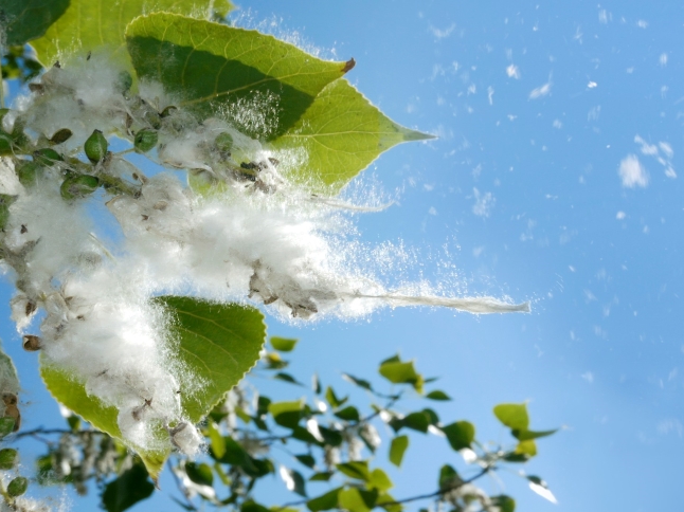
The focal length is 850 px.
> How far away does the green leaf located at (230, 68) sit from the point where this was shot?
Roughly 269mm
